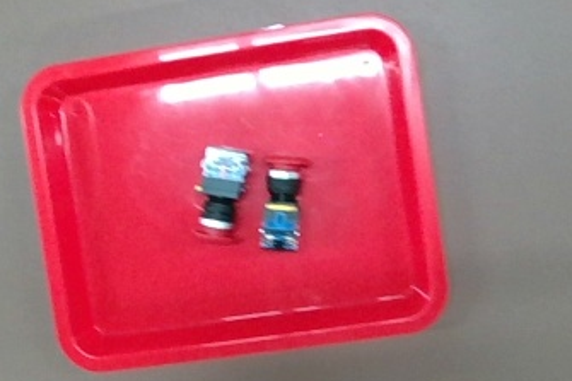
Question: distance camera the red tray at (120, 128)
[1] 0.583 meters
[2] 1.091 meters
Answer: [1] 0.583 meters

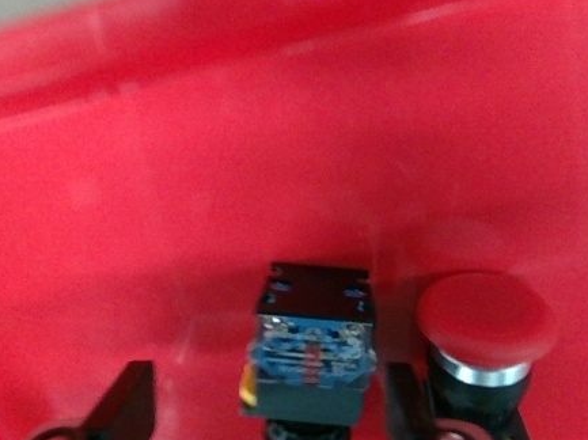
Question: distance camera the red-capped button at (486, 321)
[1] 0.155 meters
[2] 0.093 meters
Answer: [1] 0.155 meters

